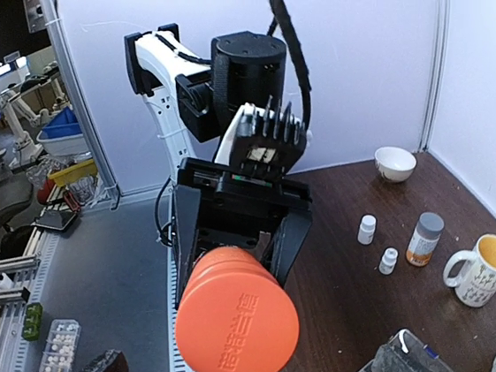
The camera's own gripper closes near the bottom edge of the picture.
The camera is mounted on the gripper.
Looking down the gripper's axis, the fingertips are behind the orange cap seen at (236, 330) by 0.022 metres.
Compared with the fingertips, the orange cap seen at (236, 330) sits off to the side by 0.005 metres left.
